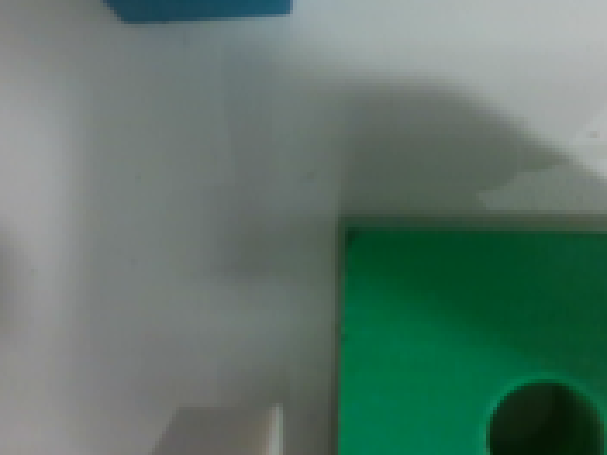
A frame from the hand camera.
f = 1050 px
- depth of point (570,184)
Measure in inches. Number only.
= 7.2
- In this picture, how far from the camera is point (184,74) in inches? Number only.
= 7.2
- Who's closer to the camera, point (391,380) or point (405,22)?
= point (391,380)
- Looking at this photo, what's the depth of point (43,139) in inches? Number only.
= 7.2
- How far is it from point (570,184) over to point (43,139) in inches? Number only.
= 3.6
